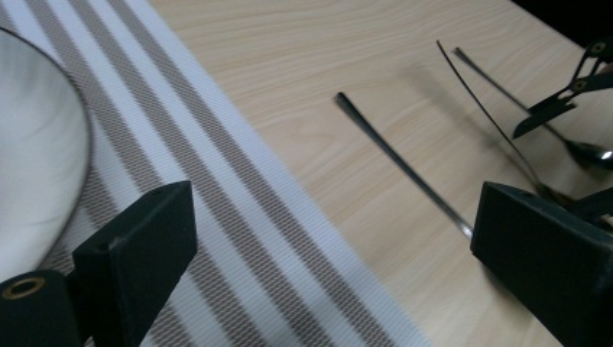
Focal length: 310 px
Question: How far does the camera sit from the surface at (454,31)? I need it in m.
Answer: 0.354 meters

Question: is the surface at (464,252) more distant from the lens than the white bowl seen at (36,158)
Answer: yes

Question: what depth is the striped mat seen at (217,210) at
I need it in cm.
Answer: 15.6 centimeters

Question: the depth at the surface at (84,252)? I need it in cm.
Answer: 5.7 centimeters

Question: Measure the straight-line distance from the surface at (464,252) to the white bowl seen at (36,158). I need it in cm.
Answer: 22.2 centimeters

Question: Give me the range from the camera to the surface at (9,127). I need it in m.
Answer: 0.142 meters

